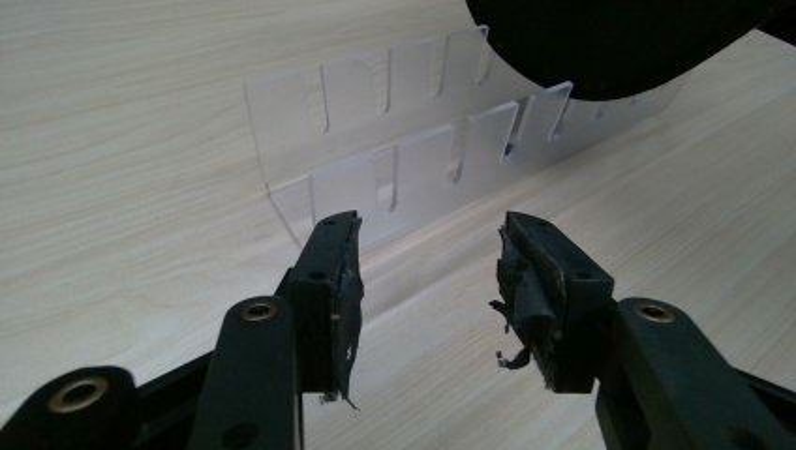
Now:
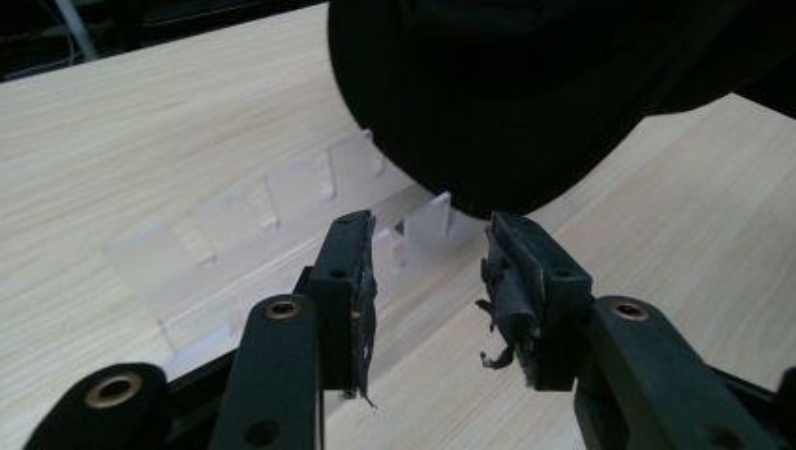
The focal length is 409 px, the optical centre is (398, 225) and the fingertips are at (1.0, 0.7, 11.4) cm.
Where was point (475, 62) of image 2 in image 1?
out of view
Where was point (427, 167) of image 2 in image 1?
[542, 62]
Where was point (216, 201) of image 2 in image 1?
[346, 61]
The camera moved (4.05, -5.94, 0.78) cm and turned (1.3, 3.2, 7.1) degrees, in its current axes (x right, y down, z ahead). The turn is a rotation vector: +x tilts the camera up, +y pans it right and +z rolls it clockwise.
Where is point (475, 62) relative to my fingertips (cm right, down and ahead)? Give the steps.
In image 1: out of view, so can't triangulate
Depth by eye ≈ 18.0 cm
Right of the camera = (x - centre x) × depth / focal length = (475 - 398) × 18.0 / 409 = 3.4 cm
Down from the camera = (y - centre y) × depth / focal length = (62 - 225) × 18.0 / 409 = -7.2 cm
From the fingertips = (right, down, depth) - fingertips = (3.4, -7.2, 18.0) - (1.0, 0.7, 11.4) = (2.4, -7.9, 6.6) cm
Would the fingertips close on that exact spot? no
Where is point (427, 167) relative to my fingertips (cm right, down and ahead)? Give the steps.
In image 1: (542, 62)
Lens distortion: small
Without the rotation = (542, 62) rotated by (-1.3, -3.2, -7.1) degrees = (496, 61)
Parallax in y = 61 - 167 = -106 px
Pixels from centre = 61 - 225 = -164 px
Depth = (focal length × move down - pixels from centre × move ahead) / parallax = (409 × (-5.94) - (-164) × 0.78) / (-106) = (-2429.46 - (-127.92)) / (-106) = -2301.54 / (-106) = 21.7 cm
Right of the camera = (x - centre x) × depth / focal length = (427 - 398) × 21.7 / 409 = 1.5 cm
Down from the camera = (y - centre y) × depth / focal length = (167 - 225) × 21.7 / 409 = -3.1 cm
From the fingertips = (right, down, depth) - fingertips = (1.5, -3.1, 21.7) - (1.0, 0.7, 11.4) = (0.5, -3.8, 10.3) cm
Would the fingertips close on that exact spot? no
